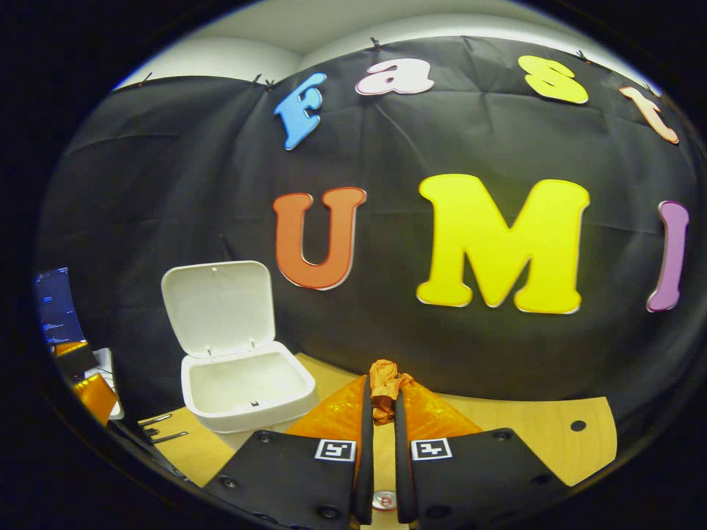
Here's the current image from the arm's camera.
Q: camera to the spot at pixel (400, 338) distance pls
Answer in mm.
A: 551 millimeters
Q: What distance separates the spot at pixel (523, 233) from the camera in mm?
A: 374 millimeters
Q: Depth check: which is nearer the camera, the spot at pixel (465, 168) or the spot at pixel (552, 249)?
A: The spot at pixel (552, 249)
